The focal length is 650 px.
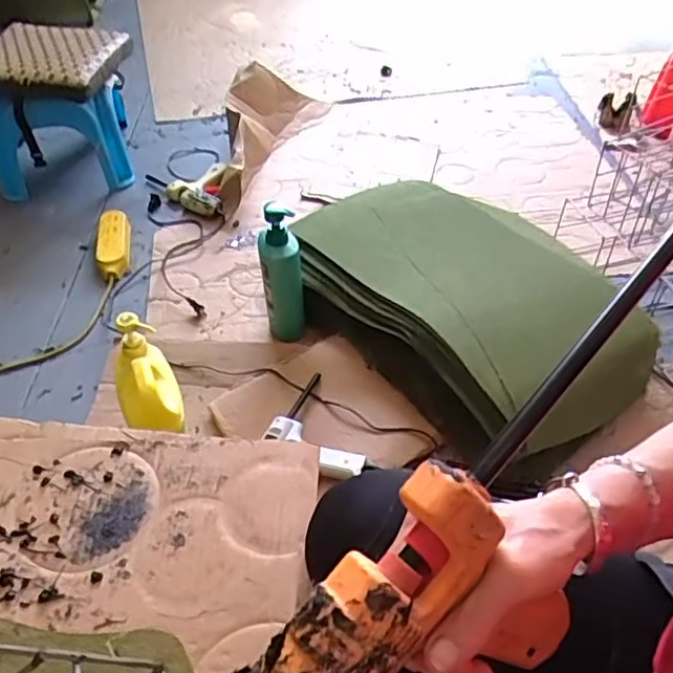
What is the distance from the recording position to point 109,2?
7.359 feet

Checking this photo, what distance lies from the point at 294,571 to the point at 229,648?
0.237ft

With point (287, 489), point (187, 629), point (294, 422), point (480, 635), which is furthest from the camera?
point (294, 422)

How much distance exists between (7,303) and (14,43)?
597mm

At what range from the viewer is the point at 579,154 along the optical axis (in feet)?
5.216

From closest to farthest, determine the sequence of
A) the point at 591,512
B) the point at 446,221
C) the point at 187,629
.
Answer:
the point at 591,512 < the point at 187,629 < the point at 446,221

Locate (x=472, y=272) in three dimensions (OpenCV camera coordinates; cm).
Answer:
(22.2, -10.5, 105.9)

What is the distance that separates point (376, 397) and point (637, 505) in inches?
27.35

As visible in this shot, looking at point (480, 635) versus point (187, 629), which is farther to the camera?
point (187, 629)

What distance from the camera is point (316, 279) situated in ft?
3.687

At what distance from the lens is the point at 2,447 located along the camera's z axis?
0.592 meters

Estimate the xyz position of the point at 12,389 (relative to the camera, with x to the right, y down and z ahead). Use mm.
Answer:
(-536, 88, 1085)

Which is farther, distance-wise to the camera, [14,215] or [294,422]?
[14,215]

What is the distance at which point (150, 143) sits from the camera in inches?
63.96

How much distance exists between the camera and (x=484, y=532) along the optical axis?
27.7cm

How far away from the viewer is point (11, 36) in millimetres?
1446

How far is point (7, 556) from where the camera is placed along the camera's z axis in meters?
0.519

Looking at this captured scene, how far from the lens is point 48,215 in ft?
4.586

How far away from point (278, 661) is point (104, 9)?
2.392m

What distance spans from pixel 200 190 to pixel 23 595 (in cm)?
109.9

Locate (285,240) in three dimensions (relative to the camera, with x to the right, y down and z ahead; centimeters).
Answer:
(-8.1, -15.4, 105.2)

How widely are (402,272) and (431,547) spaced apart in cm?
79.9

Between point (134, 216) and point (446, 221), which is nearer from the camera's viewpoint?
point (446, 221)
